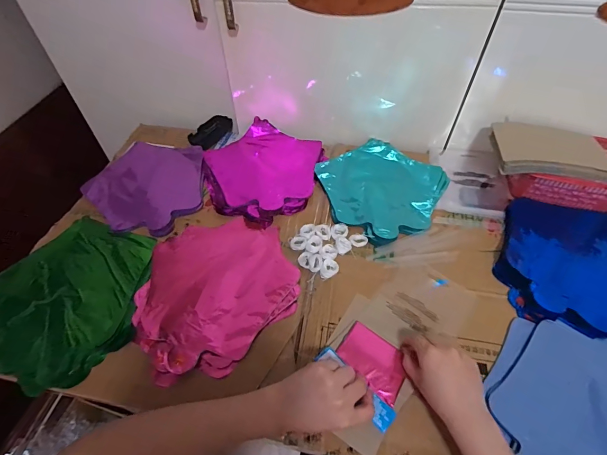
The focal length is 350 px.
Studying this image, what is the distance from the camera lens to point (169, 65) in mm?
1051

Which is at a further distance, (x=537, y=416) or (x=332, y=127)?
(x=332, y=127)

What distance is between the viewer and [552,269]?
55.5cm

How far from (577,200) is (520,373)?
341 millimetres

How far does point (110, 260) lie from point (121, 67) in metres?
0.672

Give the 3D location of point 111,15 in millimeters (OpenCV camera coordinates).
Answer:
(-498, -551, 881)

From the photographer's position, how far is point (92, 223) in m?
0.599

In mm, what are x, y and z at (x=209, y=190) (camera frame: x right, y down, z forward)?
(-181, -70, 657)

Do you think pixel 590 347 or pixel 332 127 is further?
pixel 332 127

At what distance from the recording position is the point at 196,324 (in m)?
0.483

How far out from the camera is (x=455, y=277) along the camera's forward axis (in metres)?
0.542

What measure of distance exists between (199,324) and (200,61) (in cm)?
95.2

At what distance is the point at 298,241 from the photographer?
582 millimetres

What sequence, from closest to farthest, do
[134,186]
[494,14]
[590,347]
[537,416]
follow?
[537,416] < [590,347] < [494,14] < [134,186]

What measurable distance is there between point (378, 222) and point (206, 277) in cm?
29.9

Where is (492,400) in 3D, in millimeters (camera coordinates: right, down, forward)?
(233, 214, 440)

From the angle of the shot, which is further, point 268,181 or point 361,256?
point 268,181

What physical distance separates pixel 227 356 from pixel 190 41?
1003mm

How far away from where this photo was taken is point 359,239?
581 millimetres

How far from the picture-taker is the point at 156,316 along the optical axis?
494 millimetres

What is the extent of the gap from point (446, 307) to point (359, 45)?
0.464m

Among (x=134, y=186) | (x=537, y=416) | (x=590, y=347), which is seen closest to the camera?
(x=537, y=416)

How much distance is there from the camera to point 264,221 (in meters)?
0.608
